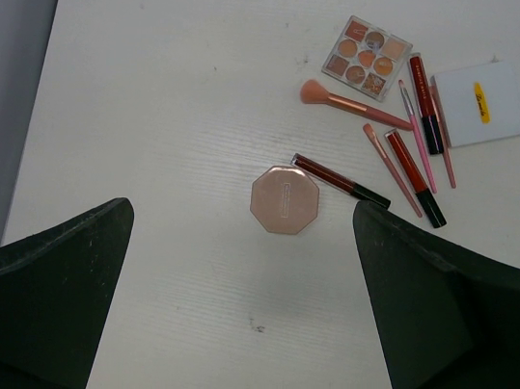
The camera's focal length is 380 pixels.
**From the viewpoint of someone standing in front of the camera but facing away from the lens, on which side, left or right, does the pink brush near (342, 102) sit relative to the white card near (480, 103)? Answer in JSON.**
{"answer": "left"}

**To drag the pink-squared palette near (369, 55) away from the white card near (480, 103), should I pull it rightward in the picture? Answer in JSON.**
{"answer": "no"}

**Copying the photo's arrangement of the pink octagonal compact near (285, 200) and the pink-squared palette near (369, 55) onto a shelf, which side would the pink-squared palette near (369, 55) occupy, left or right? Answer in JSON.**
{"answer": "right"}

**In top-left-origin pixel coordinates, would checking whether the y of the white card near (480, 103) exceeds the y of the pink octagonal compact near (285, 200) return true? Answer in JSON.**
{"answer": "no"}

